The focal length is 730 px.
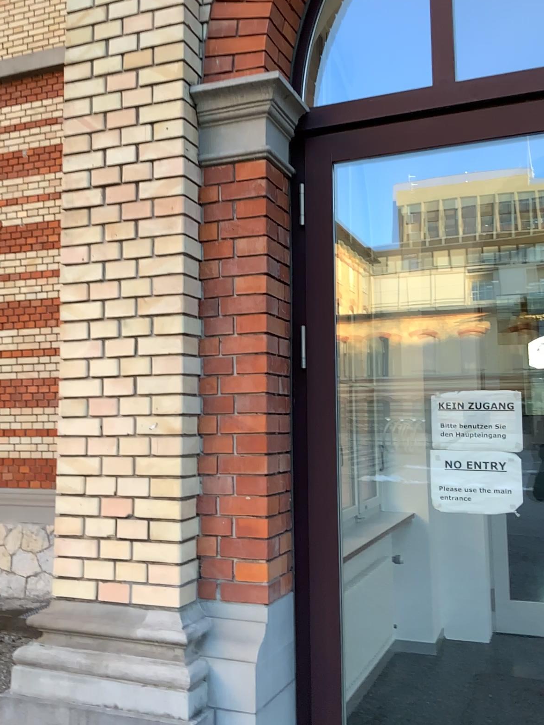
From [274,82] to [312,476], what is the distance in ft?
4.80

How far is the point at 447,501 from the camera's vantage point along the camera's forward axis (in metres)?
2.58

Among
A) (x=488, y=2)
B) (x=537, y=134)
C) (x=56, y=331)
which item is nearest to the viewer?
(x=537, y=134)

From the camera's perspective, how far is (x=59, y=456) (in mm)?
2672

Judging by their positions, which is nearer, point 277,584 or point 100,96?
point 277,584

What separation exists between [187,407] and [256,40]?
4.56 feet

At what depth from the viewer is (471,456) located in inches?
100

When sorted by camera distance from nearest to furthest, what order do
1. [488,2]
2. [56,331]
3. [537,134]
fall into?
1. [537,134]
2. [56,331]
3. [488,2]

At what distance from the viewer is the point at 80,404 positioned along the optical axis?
2.65 m

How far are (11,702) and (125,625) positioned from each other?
494 mm

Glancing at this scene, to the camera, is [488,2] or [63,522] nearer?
[63,522]

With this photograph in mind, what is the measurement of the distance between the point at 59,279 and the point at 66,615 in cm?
119

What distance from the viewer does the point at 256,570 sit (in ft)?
8.27

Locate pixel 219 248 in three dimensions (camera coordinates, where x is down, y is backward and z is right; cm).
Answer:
(-41, -262, -19)

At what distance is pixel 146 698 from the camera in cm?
236

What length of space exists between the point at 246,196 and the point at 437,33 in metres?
0.94

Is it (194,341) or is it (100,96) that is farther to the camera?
(100,96)

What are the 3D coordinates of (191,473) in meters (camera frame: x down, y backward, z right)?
(0.37, -2.50, -0.27)

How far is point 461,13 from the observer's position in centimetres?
435

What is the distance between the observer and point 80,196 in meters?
2.72

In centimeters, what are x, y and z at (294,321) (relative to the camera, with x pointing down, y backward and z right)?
(-15, -268, 8)

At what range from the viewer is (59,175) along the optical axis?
277 centimetres

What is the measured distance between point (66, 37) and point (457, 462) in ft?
7.11
